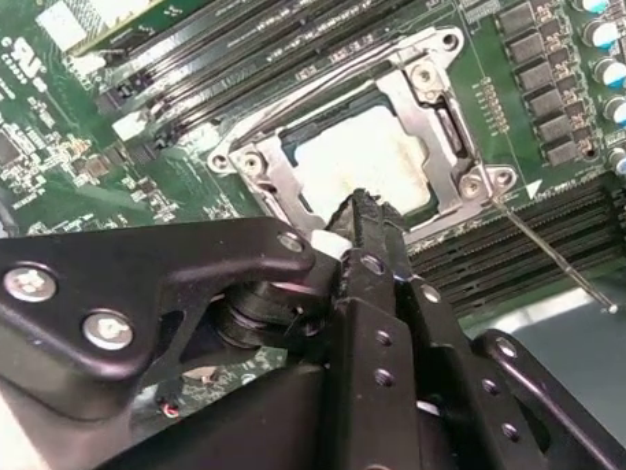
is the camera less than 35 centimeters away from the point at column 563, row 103 yes
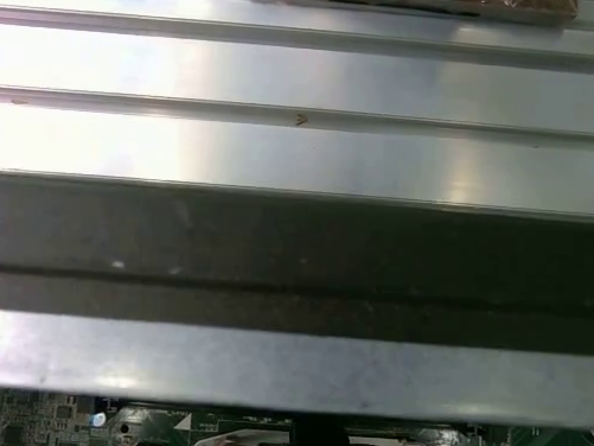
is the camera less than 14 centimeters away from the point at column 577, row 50 no
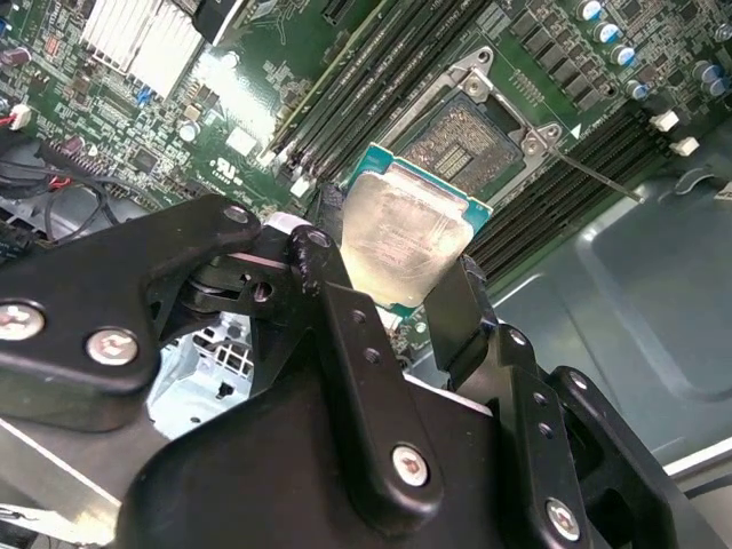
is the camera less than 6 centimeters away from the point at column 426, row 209 no
